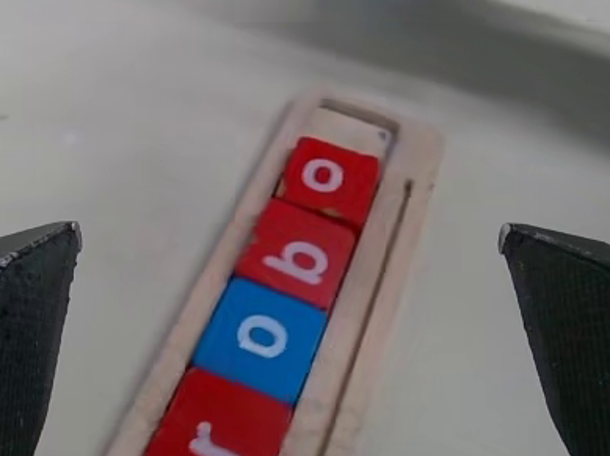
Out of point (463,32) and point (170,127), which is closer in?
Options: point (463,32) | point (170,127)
point (170,127)
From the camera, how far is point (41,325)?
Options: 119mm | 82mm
82mm
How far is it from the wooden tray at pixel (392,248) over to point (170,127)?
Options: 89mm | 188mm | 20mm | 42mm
89mm
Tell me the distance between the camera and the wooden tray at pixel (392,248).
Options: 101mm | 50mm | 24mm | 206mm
206mm
